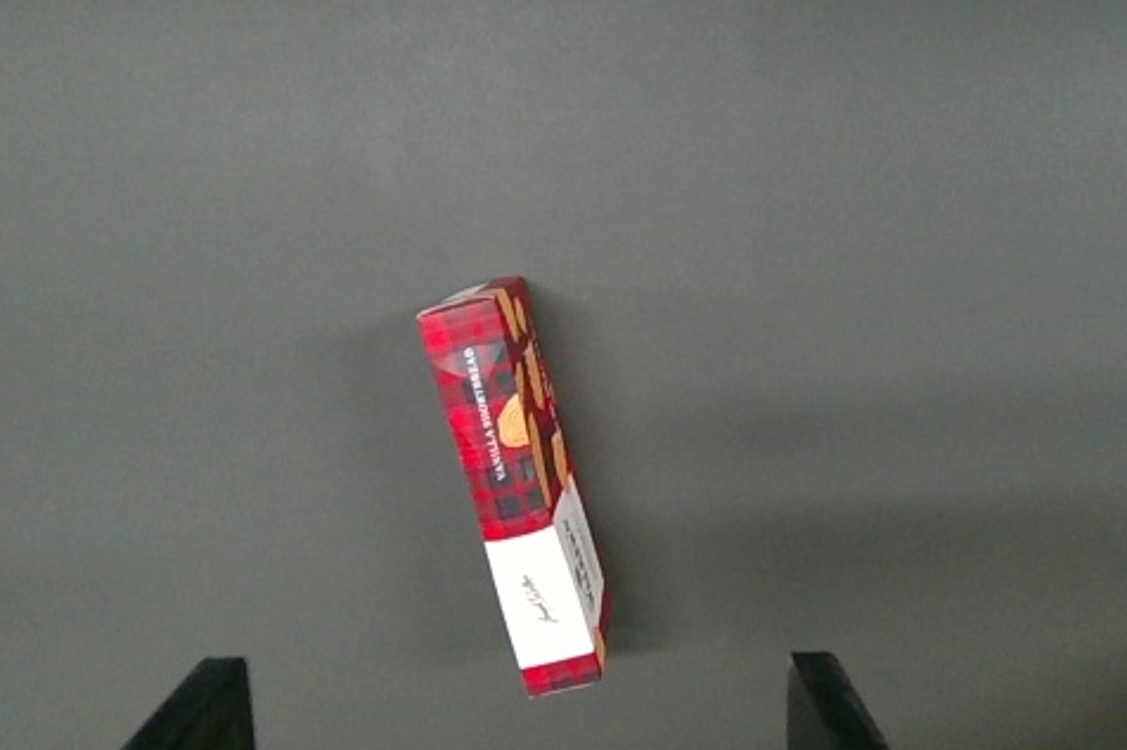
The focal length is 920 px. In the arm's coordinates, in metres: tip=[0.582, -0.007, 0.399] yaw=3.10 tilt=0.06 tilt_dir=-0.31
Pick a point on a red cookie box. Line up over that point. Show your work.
Red cookie box: pixel (517, 486)
Spot straight below the gripper: (593, 353)
Offset right in the image ≈ -0.037 m
Offset up in the image ≈ -0.055 m
Image right, in the arm's axes = (cos(yaw), sin(yaw)) = (cos(3.10), sin(3.10)) = (-0.999, 0.042)
Image up, in the arm's axes = (-sin(yaw), cos(yaw)) = (-0.042, -0.999)
Move = offset right * image right + offset up * image up = -0.037 * (-0.999, 0.042) + (-0.055) * (-0.042, -0.999) = (0.039, 0.053) m
Goal = tip + move = (0.582, -0.007) + (0.039, 0.053) = (0.621, 0.046) m
Length of the move = sqrt(0.039^2 + 0.053^2) = 0.066 m
Lined up to begin with (within 0.02 m)? 0.066 >= 0.02, so no
